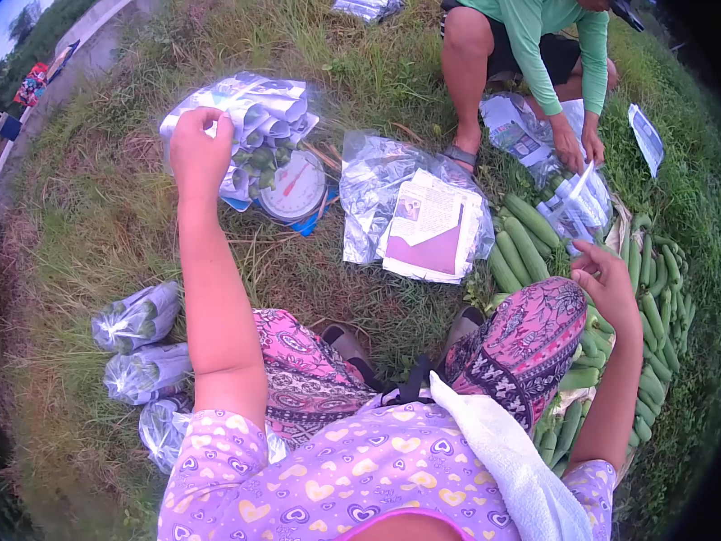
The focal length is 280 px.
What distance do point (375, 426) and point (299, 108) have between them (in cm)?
53.8

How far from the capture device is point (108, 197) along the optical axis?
0.797 meters

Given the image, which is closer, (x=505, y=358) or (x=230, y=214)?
(x=505, y=358)

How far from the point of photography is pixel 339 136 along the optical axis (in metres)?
0.753

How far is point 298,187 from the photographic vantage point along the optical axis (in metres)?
0.750

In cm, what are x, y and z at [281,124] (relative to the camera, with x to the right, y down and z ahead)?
(-15.0, -29.2, 47.8)

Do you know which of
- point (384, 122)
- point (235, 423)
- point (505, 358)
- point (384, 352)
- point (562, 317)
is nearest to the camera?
point (235, 423)

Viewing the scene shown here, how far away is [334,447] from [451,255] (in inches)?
24.26

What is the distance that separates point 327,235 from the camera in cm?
77.5

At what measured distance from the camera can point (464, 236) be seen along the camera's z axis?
75.3cm

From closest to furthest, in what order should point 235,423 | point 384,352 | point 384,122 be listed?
point 235,423 → point 384,352 → point 384,122

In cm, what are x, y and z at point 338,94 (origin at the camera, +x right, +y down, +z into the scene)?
(-6.4, -63.0, 84.3)

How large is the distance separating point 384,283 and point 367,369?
230 millimetres

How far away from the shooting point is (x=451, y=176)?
2.573ft

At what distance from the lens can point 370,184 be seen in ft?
2.367

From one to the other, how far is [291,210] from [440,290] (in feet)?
1.551

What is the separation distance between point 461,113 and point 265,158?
588 millimetres

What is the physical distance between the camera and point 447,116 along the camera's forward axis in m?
0.796

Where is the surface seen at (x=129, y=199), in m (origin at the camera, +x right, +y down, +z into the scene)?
(-0.942, -0.301, 0.816)

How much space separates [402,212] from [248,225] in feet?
1.527

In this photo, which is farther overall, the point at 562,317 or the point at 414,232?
the point at 414,232

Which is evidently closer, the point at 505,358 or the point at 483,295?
the point at 505,358

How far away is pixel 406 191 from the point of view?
0.762 metres
